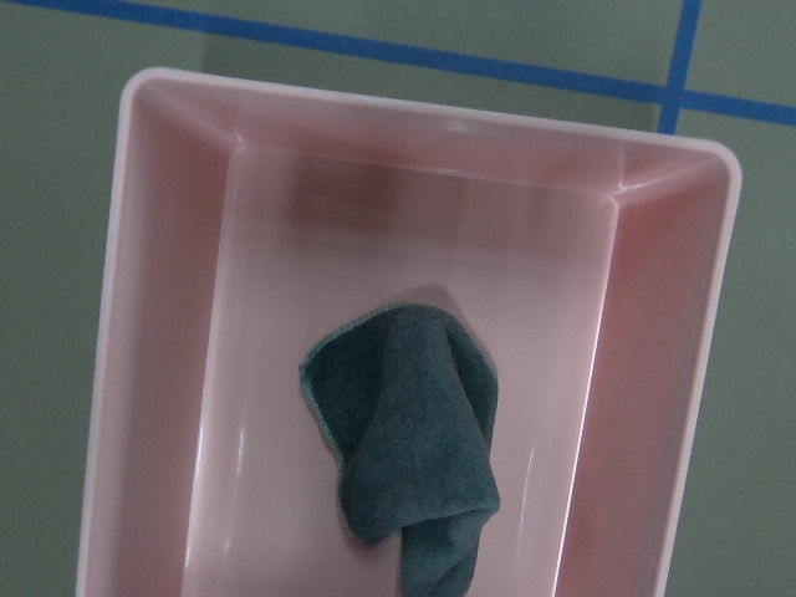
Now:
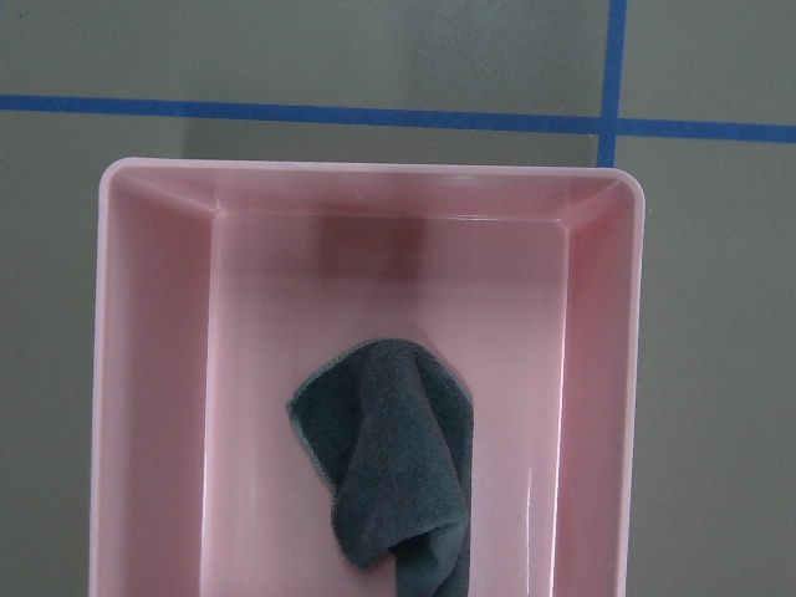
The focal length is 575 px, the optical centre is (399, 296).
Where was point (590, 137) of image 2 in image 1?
[651, 106]
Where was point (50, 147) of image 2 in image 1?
[42, 50]
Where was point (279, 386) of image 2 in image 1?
[289, 345]
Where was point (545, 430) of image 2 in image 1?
[570, 414]
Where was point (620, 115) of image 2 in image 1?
[687, 86]
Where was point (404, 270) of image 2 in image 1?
[439, 231]
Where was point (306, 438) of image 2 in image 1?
[315, 403]
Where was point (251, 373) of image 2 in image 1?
[260, 329]
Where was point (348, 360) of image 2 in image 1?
[369, 323]
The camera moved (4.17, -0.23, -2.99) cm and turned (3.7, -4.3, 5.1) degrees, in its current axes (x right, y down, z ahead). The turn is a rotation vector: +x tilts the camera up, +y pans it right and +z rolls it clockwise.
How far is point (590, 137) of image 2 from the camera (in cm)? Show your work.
Same point in image 1: (651, 106)
Lens distortion: small
With the camera's turn undone = (651, 106) rotated by (-3.7, 4.3, -5.1) degrees = (682, 117)
Shift in x = 682 - 590 = 92 px
Pixels from centre = 682 - 399 = 283 px
Depth = (focal length * move right - pixels from centre * move ahead) / shift = (575 * 4.17 - 283 * (-2.99)) / 92 = (2397.75 - (-846.17)) / 92 = 3243.92 / 92 = 35.3 cm
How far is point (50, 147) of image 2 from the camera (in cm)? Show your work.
Same point in image 1: (42, 50)
Lens distortion: small
With the camera's turn undone = (42, 50) rotated by (-3.7, 4.3, -5.1) degrees = (89, 131)
Shift in x = 89 - 50 = 39 px
Pixels from centre = 89 - 399 = -310 px
Depth = (focal length * move right - pixels from centre * move ahead) / shift = (575 * 4.17 - (-310) * (-2.99)) / 39 = (2397.75 - 926.9) / 39 = 1470.85 / 39 = 37.7 cm
